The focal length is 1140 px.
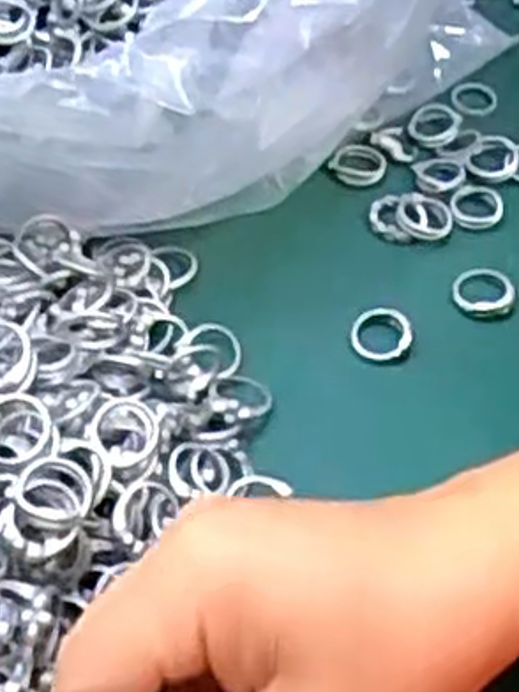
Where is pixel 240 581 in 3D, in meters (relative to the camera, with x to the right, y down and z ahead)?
(-0.004, 0.051, 0.259)

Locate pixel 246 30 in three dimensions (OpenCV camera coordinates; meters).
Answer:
(-0.004, -0.097, 0.345)

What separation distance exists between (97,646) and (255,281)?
0.616 feet

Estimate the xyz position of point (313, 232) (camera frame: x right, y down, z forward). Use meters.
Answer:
(0.021, -0.044, 0.440)

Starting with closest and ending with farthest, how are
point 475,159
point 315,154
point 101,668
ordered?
point 101,668 → point 315,154 → point 475,159

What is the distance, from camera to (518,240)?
0.439 meters

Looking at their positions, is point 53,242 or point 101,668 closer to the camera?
point 101,668

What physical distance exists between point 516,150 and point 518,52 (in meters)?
0.068

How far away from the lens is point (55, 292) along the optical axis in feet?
1.292

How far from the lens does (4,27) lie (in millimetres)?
427

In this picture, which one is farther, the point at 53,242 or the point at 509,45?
the point at 509,45

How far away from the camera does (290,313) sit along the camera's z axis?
41.5 centimetres

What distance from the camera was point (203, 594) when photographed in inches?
10.15

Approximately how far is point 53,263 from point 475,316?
5.95 inches

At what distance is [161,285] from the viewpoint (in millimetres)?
411

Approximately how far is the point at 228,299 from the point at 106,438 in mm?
83

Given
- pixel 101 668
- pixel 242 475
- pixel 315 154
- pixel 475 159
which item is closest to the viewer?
pixel 101 668

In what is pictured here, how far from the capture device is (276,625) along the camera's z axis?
0.257 metres

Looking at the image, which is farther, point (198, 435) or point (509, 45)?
point (509, 45)

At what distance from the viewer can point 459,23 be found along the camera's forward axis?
504 millimetres

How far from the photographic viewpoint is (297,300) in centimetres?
41.9

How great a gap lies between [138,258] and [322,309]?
6.9cm

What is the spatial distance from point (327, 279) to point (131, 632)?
19.4 cm
